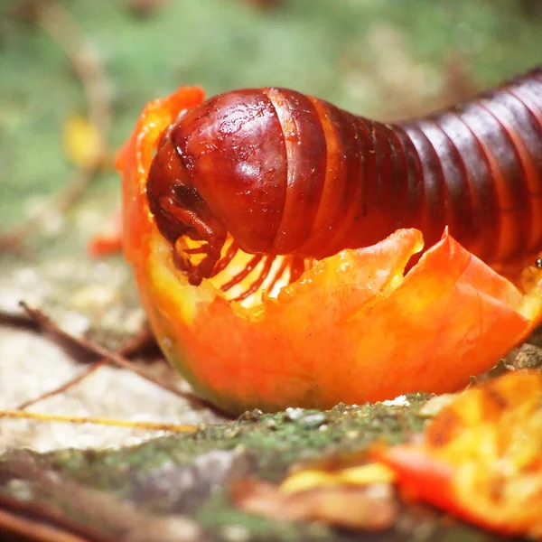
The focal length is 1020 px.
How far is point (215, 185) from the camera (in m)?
0.065
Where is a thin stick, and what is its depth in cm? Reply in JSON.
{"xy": [105, 353], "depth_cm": 7.8}
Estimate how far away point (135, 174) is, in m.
0.071
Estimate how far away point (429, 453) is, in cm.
5.2
